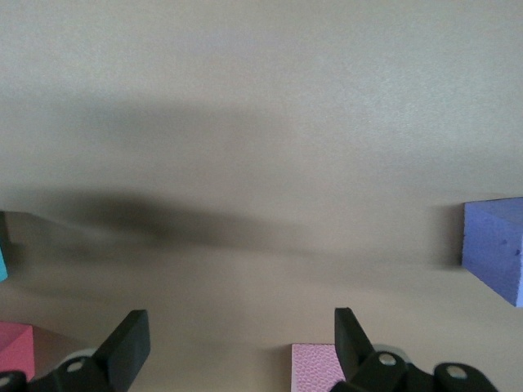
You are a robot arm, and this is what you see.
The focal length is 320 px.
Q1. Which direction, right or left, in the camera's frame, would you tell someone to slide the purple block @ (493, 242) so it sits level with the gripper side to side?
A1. left

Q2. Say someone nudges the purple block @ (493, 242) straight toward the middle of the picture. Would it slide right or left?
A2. left

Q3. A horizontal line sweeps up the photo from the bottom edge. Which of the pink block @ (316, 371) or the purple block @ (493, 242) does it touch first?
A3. the pink block

